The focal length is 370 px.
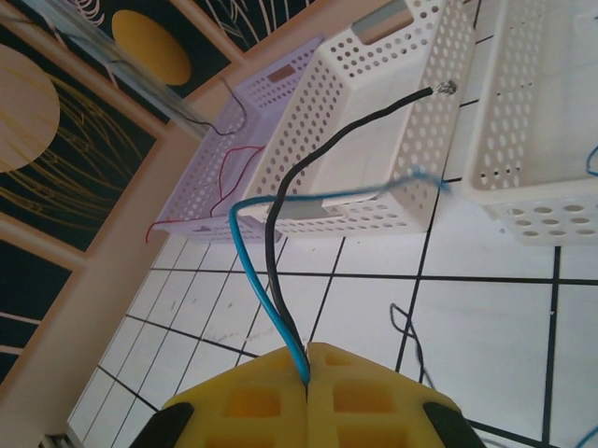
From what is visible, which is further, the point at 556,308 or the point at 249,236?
the point at 249,236

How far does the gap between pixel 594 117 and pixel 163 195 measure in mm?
803

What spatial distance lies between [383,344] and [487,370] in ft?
0.27

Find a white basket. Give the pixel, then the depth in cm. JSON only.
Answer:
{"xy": [374, 121], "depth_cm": 47.7}

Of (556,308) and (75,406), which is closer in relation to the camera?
(556,308)

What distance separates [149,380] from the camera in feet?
1.73

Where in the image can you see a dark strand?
[272,233]

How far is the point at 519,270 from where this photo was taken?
0.855 feet

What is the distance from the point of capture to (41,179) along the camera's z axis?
2.336ft

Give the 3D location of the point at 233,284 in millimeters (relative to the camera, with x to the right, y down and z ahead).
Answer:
(-90, 78, 509)

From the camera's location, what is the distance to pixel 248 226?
45.5cm

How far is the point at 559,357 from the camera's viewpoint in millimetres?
218

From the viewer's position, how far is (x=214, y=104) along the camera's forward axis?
2.834 feet

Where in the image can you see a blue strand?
(248, 271)

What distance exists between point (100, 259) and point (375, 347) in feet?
2.18

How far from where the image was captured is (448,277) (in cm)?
29.5

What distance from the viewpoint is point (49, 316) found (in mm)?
698

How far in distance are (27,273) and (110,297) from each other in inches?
6.08

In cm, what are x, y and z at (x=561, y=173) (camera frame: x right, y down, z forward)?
(19.6, -4.1, 27.2)
